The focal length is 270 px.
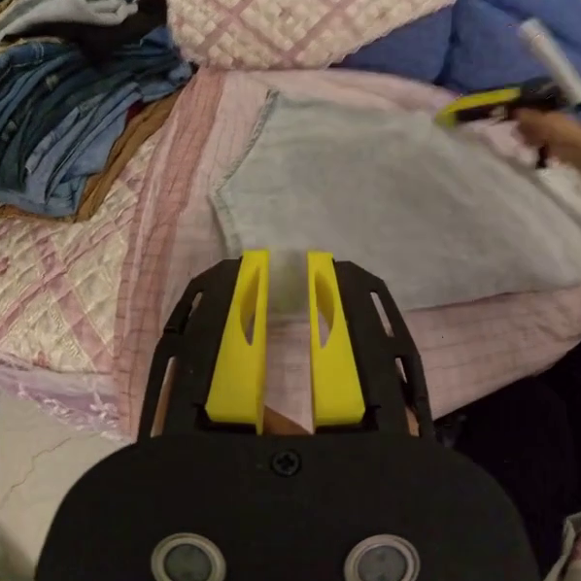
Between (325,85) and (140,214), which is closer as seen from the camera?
(140,214)

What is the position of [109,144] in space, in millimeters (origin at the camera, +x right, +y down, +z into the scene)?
(-422, -322, 486)

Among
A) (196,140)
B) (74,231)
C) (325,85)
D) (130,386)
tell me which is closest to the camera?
(130,386)

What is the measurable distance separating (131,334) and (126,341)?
1.2 centimetres

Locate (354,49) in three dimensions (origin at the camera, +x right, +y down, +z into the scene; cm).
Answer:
(21.7, -79.7, 66.9)

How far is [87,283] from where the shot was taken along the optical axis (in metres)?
0.38

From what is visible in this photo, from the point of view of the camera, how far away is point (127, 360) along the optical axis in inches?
13.07

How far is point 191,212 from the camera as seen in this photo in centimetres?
43.2

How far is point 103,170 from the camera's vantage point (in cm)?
48.6

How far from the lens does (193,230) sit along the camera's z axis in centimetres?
41.6

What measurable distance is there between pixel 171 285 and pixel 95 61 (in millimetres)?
527

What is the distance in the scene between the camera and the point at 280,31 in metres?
0.61

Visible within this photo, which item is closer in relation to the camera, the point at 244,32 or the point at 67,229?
the point at 67,229

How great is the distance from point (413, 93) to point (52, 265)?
112.3cm

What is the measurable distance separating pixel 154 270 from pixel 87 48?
501 mm

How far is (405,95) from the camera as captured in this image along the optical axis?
2.312 feet

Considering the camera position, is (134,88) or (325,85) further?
(325,85)

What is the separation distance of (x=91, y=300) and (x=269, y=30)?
2.969ft

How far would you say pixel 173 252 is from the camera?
39.7cm

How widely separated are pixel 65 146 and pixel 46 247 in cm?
20.5

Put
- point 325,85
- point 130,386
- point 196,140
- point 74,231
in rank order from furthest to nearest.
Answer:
point 325,85 → point 196,140 → point 74,231 → point 130,386

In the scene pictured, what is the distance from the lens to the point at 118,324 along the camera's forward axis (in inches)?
13.90

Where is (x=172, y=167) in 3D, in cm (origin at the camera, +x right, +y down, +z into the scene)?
(-24.5, -24.7, 49.4)
